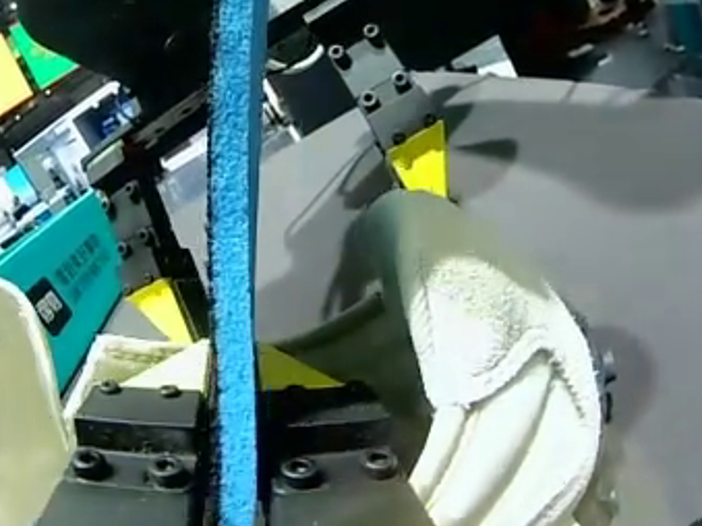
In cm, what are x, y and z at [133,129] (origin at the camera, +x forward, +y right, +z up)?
(15.9, -8.9, 5.4)

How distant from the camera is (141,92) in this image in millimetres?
154

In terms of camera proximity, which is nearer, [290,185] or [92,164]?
[92,164]

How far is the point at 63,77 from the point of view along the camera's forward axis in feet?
18.799

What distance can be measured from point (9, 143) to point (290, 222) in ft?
24.883

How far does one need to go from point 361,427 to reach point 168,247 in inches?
4.24

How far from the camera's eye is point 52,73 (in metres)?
5.601

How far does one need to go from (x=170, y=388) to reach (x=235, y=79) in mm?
66

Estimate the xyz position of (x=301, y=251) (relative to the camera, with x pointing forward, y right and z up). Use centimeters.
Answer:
(41.0, -4.6, 1.1)

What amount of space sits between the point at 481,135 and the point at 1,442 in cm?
45.0

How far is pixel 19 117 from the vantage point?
17.910ft

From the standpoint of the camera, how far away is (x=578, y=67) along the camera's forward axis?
94.99 inches

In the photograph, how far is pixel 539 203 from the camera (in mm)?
280

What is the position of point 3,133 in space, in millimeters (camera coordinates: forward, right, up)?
(5338, -5684, 1968)

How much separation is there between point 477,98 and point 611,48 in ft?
9.020

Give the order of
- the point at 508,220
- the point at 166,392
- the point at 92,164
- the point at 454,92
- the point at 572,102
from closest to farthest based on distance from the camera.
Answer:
the point at 166,392
the point at 92,164
the point at 508,220
the point at 572,102
the point at 454,92

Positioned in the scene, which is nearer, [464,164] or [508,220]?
[508,220]

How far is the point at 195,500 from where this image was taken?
6.8 centimetres

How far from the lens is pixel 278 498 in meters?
0.071

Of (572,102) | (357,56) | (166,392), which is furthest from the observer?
(572,102)

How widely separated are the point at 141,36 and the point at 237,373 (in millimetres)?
125

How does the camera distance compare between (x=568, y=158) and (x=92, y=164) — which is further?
(x=568, y=158)

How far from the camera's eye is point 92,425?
7.2cm
